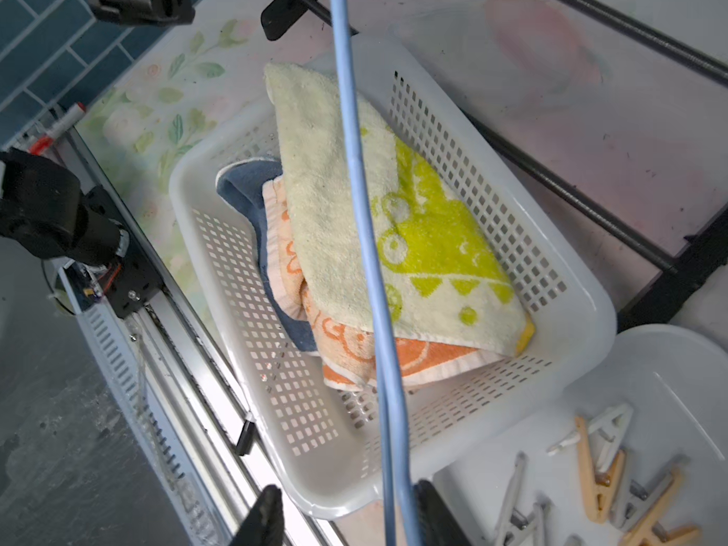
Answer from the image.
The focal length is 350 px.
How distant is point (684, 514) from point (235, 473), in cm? ~39.9 cm
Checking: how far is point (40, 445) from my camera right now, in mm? ~398 mm
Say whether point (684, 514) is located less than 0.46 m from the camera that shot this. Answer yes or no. yes
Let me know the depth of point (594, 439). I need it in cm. ~31.4 cm
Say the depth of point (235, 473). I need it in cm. ~35.6 cm
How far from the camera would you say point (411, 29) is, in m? ~0.496 m
